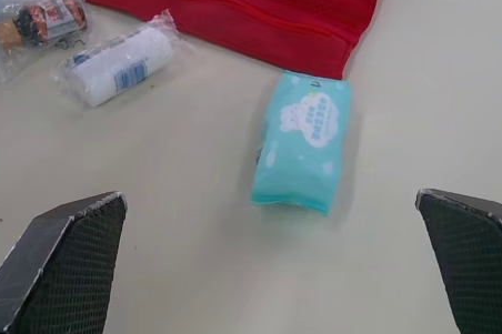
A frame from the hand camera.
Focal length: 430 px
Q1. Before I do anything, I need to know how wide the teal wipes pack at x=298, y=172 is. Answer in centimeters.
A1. 4.2 centimeters wide.

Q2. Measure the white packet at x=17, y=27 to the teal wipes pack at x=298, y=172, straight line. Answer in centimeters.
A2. Somewhere around 22.1 centimeters.

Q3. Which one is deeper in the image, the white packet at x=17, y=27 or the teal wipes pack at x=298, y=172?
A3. The white packet is deeper.

